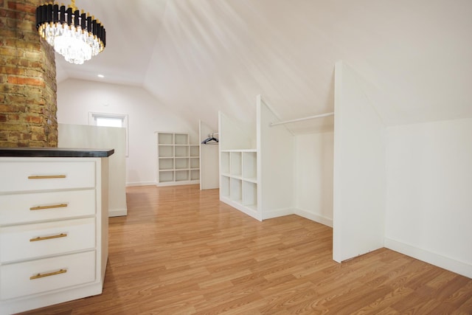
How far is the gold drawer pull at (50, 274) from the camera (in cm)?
115.2
